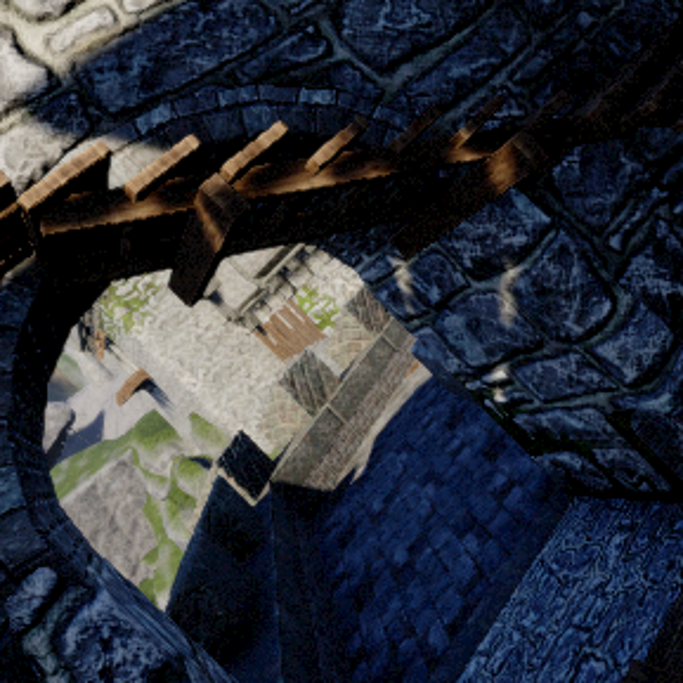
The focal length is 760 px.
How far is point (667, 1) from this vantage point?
422cm

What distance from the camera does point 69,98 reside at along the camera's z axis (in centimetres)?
422

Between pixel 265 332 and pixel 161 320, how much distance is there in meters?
5.10

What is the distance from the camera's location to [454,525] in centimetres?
894

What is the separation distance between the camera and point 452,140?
3658 millimetres

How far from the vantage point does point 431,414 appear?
13.3 m

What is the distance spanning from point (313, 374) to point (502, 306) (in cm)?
1144

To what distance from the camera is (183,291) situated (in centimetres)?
466

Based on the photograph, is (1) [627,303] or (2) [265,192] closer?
(2) [265,192]

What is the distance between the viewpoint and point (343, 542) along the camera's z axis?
39.2ft

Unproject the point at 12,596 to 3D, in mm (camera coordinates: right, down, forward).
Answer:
(-1382, 1063, 3789)

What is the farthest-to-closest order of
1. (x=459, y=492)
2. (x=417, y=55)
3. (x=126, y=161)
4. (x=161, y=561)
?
(x=161, y=561)
(x=459, y=492)
(x=417, y=55)
(x=126, y=161)

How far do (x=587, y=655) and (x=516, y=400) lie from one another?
1890 mm

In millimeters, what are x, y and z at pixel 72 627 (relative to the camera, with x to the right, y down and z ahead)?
(-1115, 1188, 3733)

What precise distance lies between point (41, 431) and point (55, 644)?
223cm

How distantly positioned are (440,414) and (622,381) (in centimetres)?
808

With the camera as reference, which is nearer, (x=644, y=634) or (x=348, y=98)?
(x=348, y=98)

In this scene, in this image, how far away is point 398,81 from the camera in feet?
15.6

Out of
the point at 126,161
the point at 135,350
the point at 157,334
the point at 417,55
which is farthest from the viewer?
the point at 135,350

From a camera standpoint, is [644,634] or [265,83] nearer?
[265,83]

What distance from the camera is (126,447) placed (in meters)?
72.3

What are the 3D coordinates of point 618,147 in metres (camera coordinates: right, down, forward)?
(2.01, -1.40, 5.11)

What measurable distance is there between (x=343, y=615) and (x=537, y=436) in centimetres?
431
